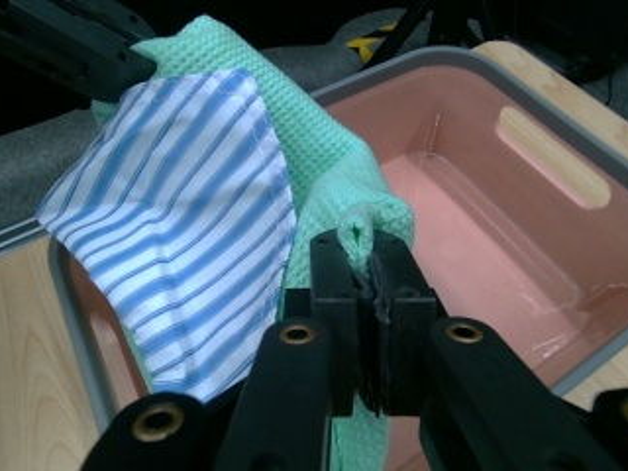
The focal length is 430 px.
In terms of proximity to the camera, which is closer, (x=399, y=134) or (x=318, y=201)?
(x=318, y=201)

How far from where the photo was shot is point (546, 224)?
0.882 ft

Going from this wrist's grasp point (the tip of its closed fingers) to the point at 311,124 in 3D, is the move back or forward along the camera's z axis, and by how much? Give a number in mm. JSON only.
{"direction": "forward", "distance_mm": 28}

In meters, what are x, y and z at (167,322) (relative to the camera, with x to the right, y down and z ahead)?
(-0.041, 0.025, 0.120)

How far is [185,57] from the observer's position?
13.9cm

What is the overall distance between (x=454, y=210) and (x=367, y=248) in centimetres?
22.3

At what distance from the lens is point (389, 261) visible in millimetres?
90

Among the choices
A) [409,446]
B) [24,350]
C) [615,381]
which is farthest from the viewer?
[24,350]

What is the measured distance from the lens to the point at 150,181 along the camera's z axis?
0.134m

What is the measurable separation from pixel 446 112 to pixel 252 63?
0.192 m

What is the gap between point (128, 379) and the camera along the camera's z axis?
198 mm

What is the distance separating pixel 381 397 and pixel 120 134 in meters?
0.105

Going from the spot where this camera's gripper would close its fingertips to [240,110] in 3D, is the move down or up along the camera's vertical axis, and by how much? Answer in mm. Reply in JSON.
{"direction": "up", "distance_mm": 43}

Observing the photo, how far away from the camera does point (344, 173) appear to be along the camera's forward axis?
0.130 metres

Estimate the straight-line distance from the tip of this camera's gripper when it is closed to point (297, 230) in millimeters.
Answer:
18

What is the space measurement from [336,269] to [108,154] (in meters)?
0.086

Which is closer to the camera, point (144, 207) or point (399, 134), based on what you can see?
point (144, 207)

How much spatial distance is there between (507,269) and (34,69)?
26.7 centimetres

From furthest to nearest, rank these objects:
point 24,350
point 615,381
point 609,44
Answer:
point 609,44 > point 24,350 > point 615,381

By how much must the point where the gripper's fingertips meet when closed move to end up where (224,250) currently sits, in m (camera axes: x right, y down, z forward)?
(-0.036, -0.004, 0.014)

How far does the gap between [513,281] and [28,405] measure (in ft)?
0.994

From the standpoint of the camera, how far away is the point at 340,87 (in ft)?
0.822

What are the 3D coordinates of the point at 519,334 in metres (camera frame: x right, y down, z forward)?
(0.123, 0.059, 0.254)

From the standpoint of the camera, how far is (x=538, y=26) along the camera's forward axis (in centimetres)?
135.1

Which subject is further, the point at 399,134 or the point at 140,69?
the point at 399,134

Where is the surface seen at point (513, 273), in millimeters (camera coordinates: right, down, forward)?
(129, 25, 275)

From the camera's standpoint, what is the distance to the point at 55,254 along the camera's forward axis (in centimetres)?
19.9
